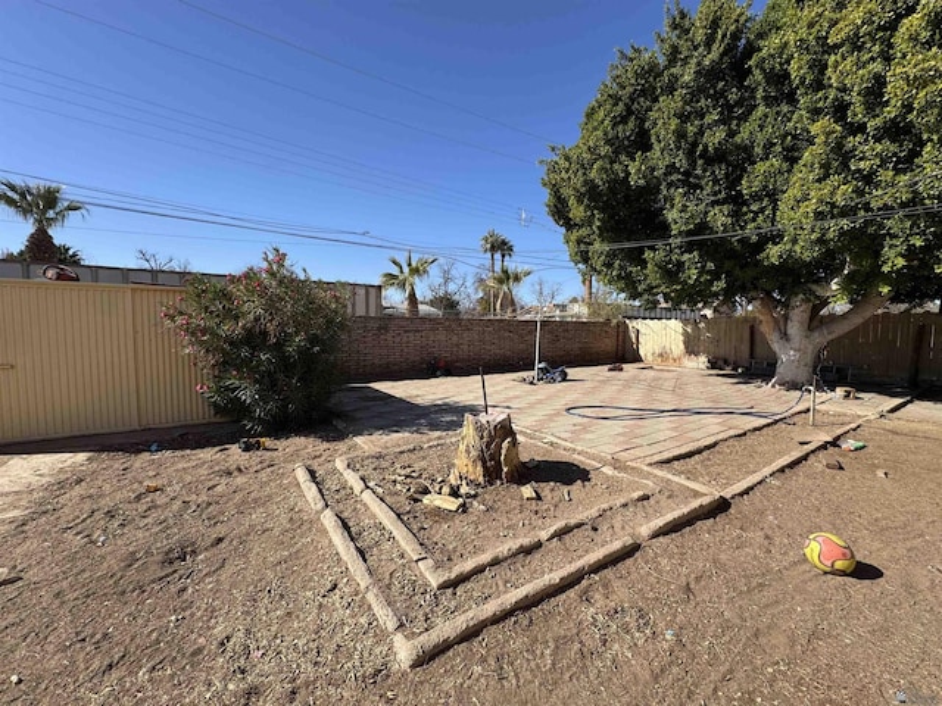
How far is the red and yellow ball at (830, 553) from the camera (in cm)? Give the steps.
Edges: (804, 553), (854, 554)
True size ≈ 31.9 cm
Size in pixels = √((854 − 804)² + (554 − 553)²) = 50 px
Focal length ≈ 410 px
Distance = focal length × true size / size in pixels = 410 × 31.9 / 50 = 261.6 cm
